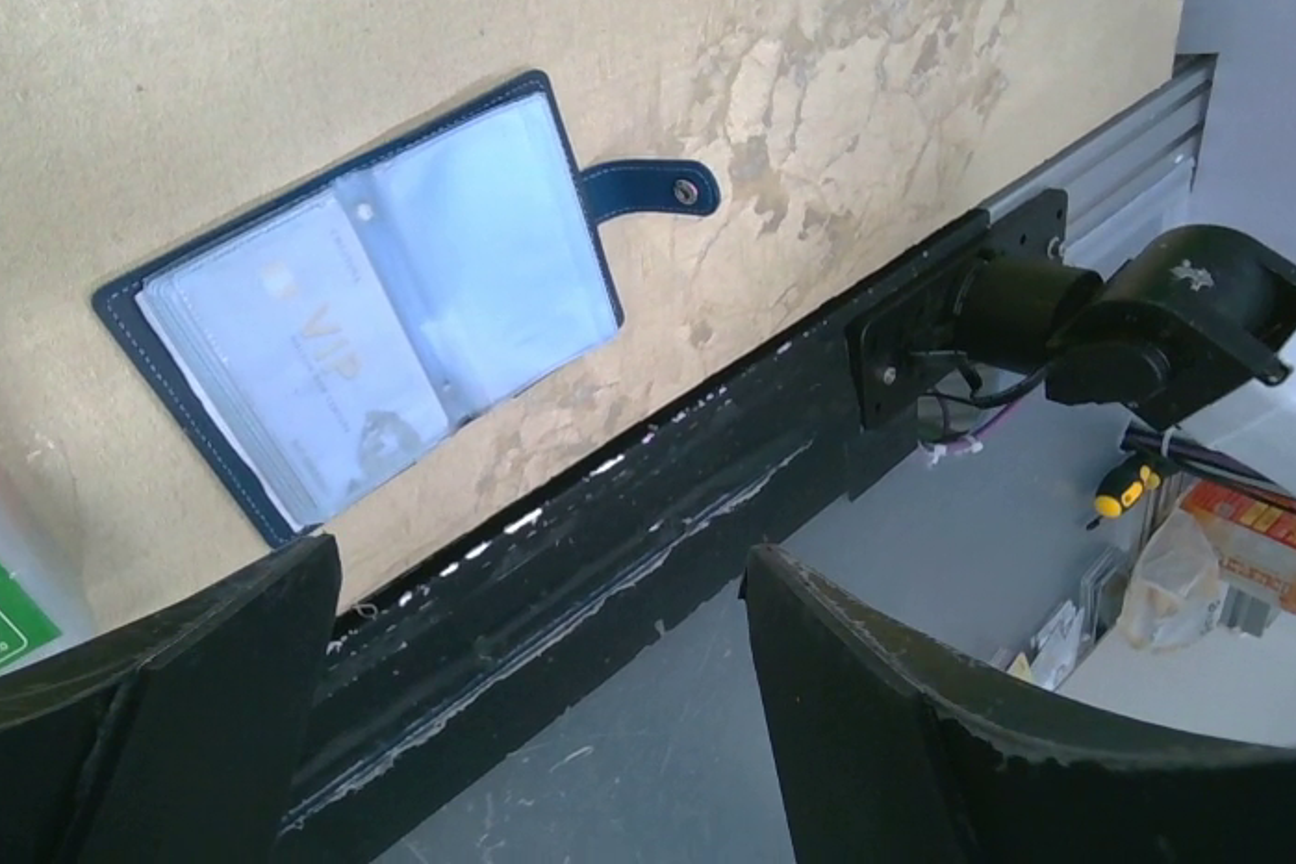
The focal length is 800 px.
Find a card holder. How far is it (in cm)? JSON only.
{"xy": [369, 308], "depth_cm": 25.5}
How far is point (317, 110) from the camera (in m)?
0.236
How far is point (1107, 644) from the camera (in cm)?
83.0
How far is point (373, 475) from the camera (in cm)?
27.6
